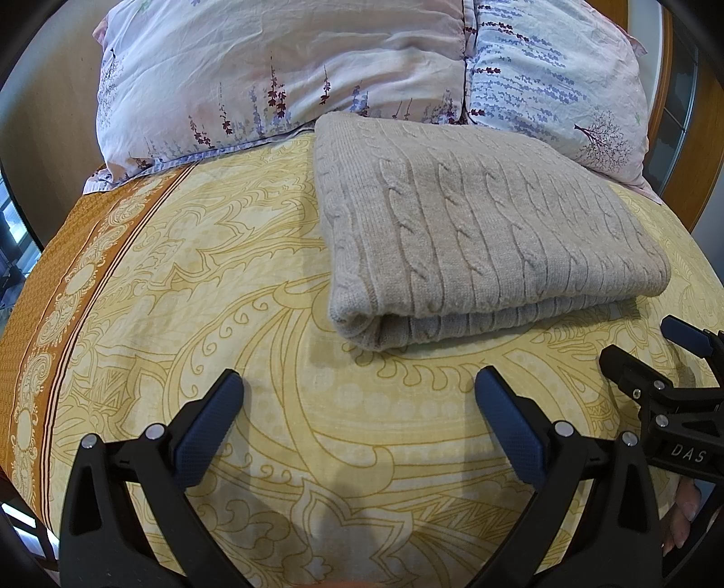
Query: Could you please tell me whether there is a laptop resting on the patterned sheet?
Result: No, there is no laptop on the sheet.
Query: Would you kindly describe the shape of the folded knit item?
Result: Roughly rectangular
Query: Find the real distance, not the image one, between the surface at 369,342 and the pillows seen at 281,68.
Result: Roughly 11.8 inches.
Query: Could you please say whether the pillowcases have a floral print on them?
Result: Yes, they do.
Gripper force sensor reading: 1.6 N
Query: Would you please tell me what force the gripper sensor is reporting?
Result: The gripper force sensor is reporting 1.6 N.
